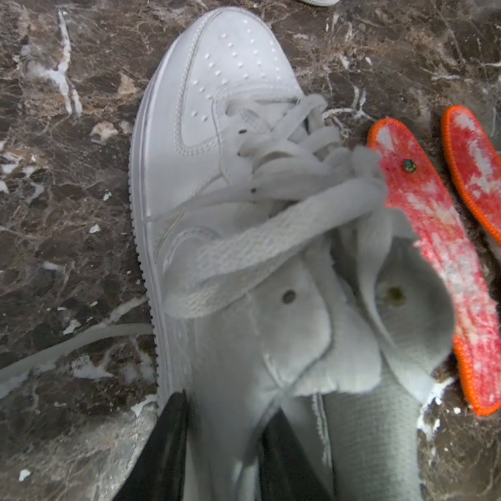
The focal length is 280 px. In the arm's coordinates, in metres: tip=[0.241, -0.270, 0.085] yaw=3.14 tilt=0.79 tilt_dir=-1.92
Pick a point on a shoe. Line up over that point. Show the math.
Shoe: pixel (286, 294)
Spot straight below the gripper: (216, 402)
Error right in the image ~ 0.006 m
Error up in the image ~ 0.031 m
Image right, in the arm's axes = (cos(yaw), sin(yaw)) = (cos(3.14), sin(3.14)) = (-1.000, 0.002)
Image up, in the arm's axes = (-sin(yaw), cos(yaw)) = (-0.002, -1.000)
Move = error right * image right + error up * image up = 0.006 * (-1.000, 0.002) + 0.031 * (-0.002, -1.000) = (-0.006, -0.031) m
Goal = tip + move = (0.241, -0.270) + (-0.006, -0.031) = (0.235, -0.301) m
Distance to move = sqrt((-0.006)**2 + (-0.031)**2) = 0.032 m
Lined up before the move (within 0.02 m)? 0.032 >= 0.02, so no
